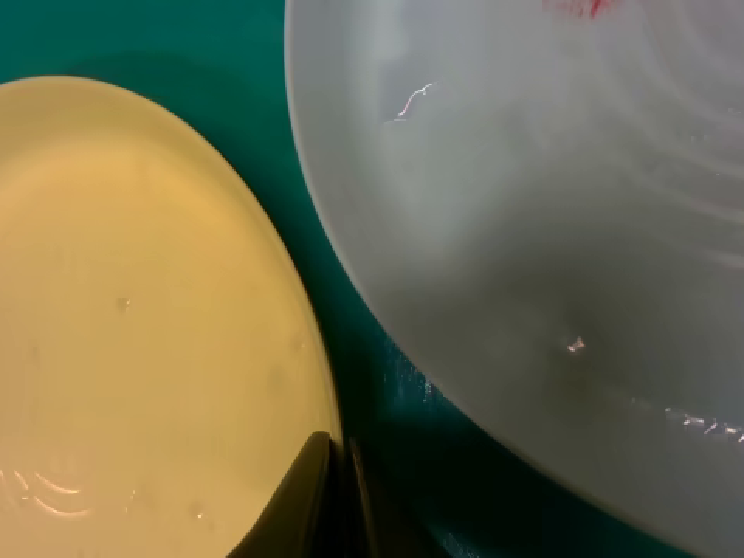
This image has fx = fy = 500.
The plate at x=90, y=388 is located 7.7 centimeters from the end effector's fingertips.
